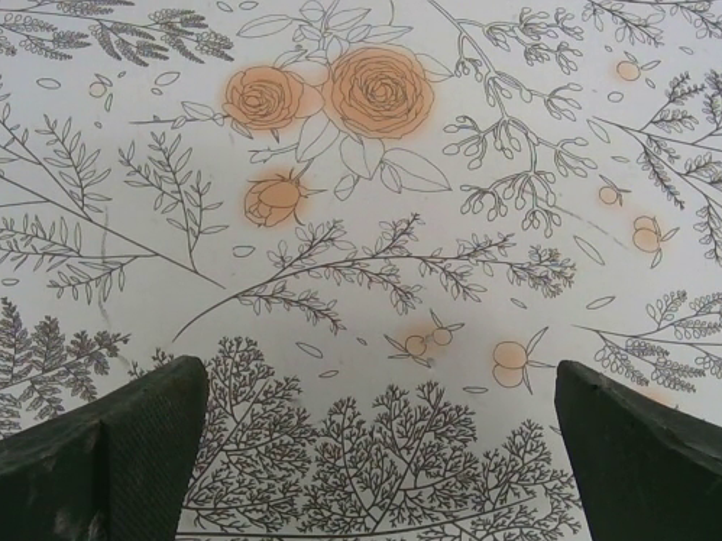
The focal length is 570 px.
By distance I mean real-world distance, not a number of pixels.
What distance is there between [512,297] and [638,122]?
0.287ft

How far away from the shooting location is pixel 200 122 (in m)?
0.200

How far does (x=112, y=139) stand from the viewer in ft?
0.643

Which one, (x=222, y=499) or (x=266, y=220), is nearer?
(x=222, y=499)

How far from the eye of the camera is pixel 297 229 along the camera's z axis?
0.190 metres

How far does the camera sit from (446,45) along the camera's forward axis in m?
0.217

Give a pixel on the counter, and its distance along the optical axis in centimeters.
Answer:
(524, 110), 21.0 centimeters

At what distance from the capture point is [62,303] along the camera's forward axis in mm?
177

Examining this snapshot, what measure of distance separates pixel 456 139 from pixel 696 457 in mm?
145

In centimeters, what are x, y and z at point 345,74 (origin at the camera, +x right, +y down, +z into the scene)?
(-0.6, -7.1, 21.0)

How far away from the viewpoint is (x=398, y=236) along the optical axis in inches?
7.51

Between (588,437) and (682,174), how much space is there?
13.0 cm

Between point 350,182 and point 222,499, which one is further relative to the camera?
point 350,182

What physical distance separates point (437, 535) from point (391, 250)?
0.294 feet

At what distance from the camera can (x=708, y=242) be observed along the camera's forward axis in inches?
7.77

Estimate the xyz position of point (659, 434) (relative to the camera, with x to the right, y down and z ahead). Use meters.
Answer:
(0.049, 0.027, 0.090)

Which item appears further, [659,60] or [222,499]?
[659,60]

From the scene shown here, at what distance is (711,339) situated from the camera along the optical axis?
0.186m
